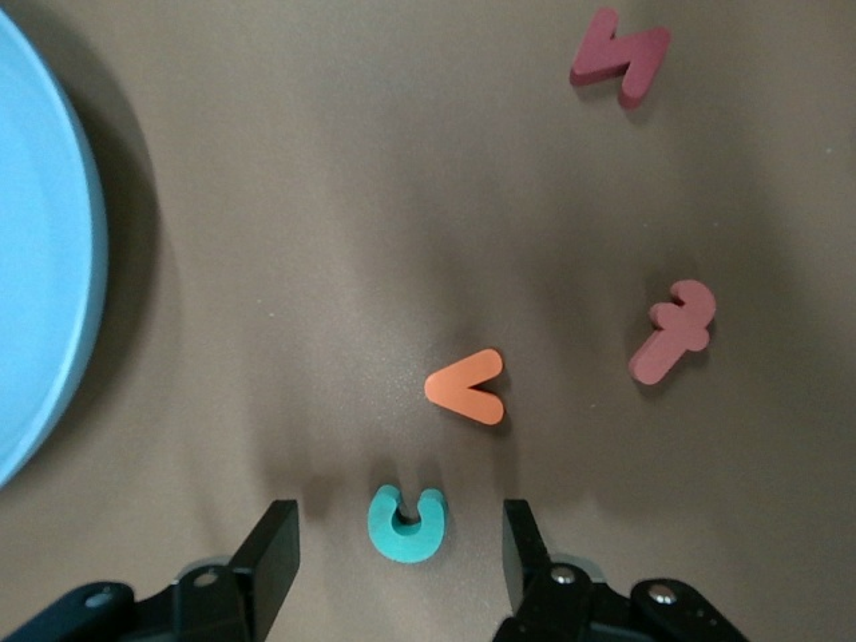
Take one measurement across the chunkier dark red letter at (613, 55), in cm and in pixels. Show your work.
Real size ≈ 2.4 cm
Edge pixels: (582, 42), (656, 73)
Size in the image = √((656 − 582)² + (73 − 42)²) = 80 px
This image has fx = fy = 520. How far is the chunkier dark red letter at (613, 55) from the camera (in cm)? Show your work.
Depth = focal length × real size ÷ size in the image = 520 × 2.4 ÷ 80 = 15.6 cm
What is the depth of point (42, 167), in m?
0.173
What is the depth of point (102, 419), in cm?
17.9
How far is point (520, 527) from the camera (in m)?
0.136
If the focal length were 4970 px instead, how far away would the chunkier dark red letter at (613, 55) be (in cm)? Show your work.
Depth = focal length × real size ÷ size in the image = 4970 × 2.4 ÷ 80 = 149.1 cm
